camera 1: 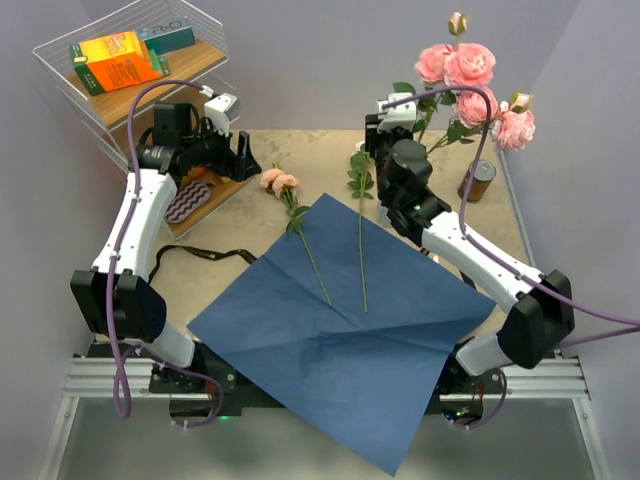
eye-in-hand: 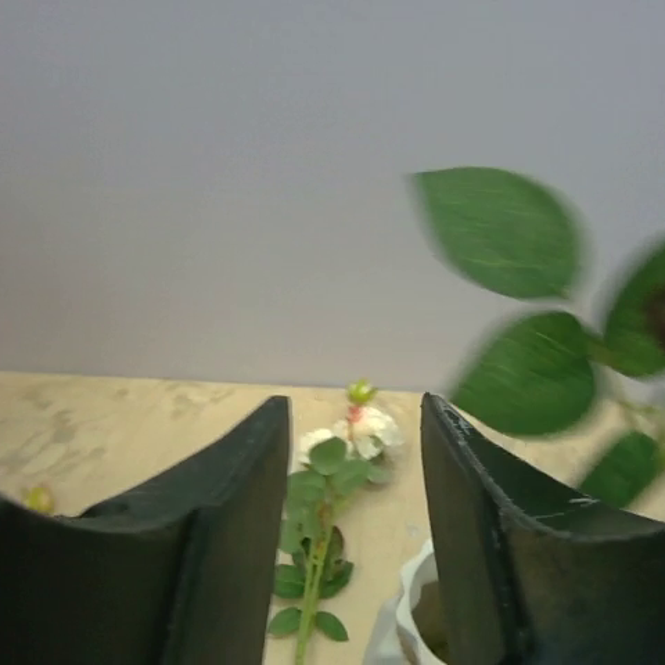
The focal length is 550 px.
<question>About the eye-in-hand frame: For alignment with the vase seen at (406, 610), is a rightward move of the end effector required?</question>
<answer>yep</answer>
